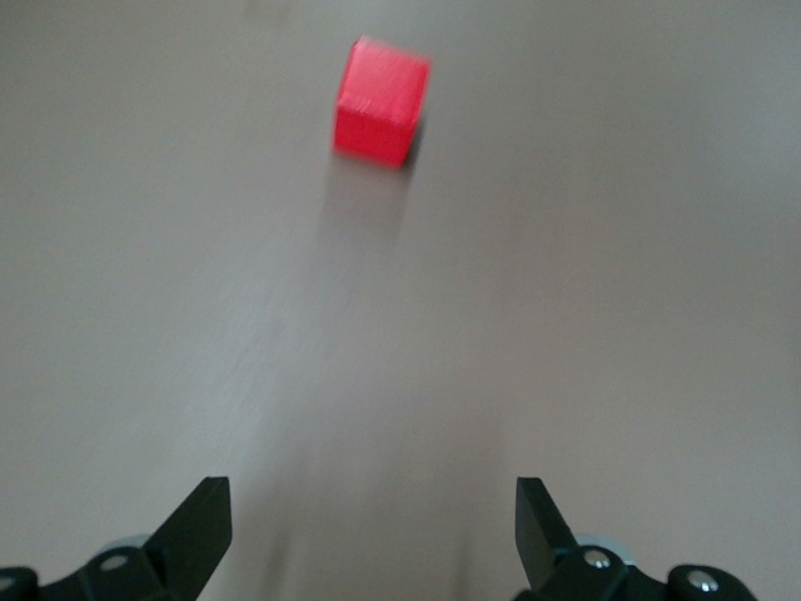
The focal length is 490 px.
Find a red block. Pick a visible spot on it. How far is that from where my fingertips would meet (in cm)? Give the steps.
Where the fingertips would meet: pixel (374, 489), depth ≈ 16.4 cm
Red block: pixel (382, 90), depth ≈ 28.8 cm
Ahead = object depth - fingertip depth = 28.8 - 16.4 = 12.4 cm
Right of the fingertips ≈ -0.3 cm
Down from the fingertips ≈ -19.0 cm
Straight-line distance = √(ahead² + right² + down²) = √(12.4² + (-0.3)² + (-19.0)²) = 22.7 cm
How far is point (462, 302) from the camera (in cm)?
30.7
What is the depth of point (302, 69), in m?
0.339
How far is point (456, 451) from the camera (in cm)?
27.7
